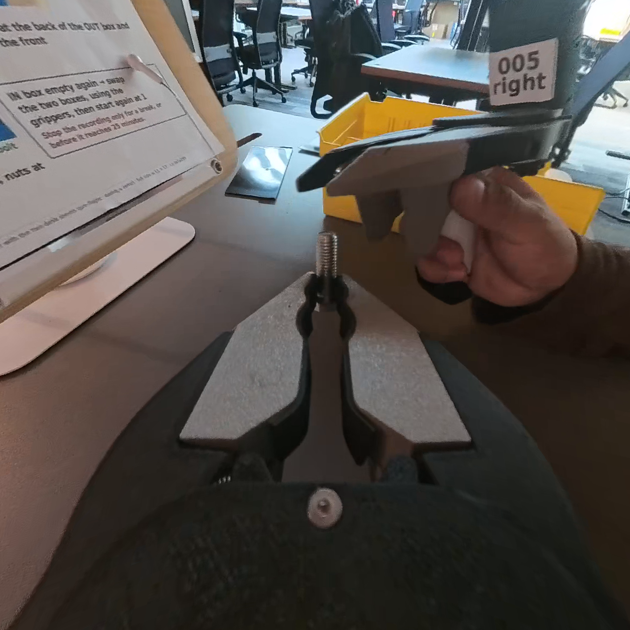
**Is the spot at (345, 4) or the spot at (163, 142) the nearer one? Answer in a sentence.**
Between the spot at (345, 4) and the spot at (163, 142), the one closer to the camera is the spot at (163, 142).

**Which one's nearer, the spot at (462, 161) or the spot at (360, 21)? Answer in a sentence.**
From the camera's viewpoint, the closer of the spot at (462, 161) and the spot at (360, 21) is the spot at (462, 161).

**Checking: how far is the spot at (313, 318) from my camera right now? Tell me briefly.**
The spot at (313, 318) sits 0.271m from the camera.

**which one closer to camera, the spot at (576, 485) or the spot at (461, 369)? Answer in a sentence.**
From the camera's viewpoint, the closer of the spot at (576, 485) and the spot at (461, 369) is the spot at (461, 369).

